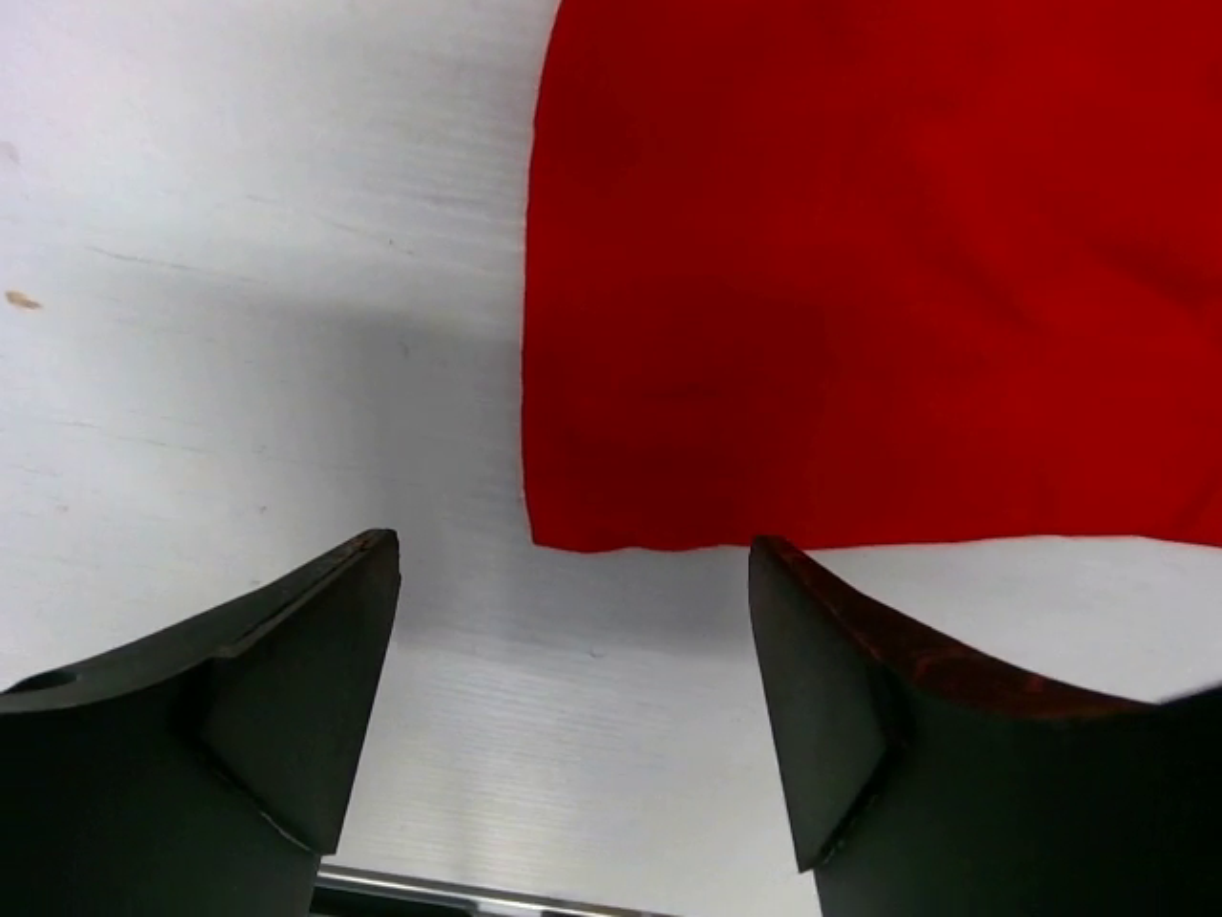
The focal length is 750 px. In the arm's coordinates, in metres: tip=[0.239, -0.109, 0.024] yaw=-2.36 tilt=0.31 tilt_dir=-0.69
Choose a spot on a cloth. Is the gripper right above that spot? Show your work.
Cloth: at (875, 258)
Spot straight below the gripper: (575, 498)
Error right in the image ≈ 0.054 m
Error up in the image ≈ 0.055 m
Image right, in the arm's axes = (cos(yaw), sin(yaw)) = (cos(-2.36), sin(-2.36)) = (-0.710, -0.704)
Image up, in the arm's axes = (-sin(yaw), cos(yaw)) = (0.704, -0.710)
Move = error right × image right + error up × image up = 0.054 × (-0.710, -0.704) + 0.055 × (0.704, -0.710) = (0.000, -0.077) m
Target = tip + move = (0.239, -0.109) + (0.000, -0.077) = (0.239, -0.186) m
Length of the move = √(0.000² + (-0.077)²) = 0.077 m
Lined up (within 0.02 m)? 0.077 ≥ 0.02, so no
